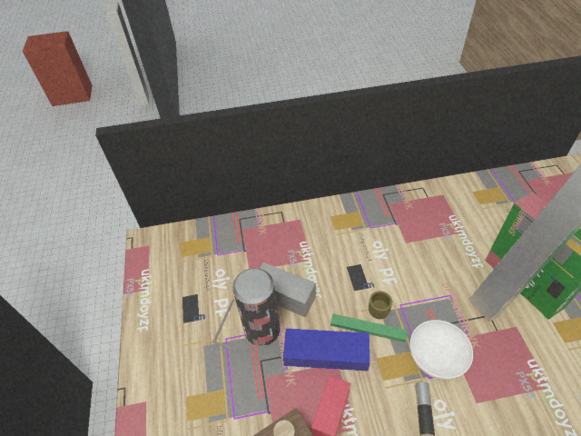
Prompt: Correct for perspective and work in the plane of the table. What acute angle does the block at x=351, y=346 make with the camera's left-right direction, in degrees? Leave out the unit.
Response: 5

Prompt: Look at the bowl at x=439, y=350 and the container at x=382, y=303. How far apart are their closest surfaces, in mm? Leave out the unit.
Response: 46

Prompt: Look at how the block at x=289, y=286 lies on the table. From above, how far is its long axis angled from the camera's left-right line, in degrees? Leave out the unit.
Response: 26

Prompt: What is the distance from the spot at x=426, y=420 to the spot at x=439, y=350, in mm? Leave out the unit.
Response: 107

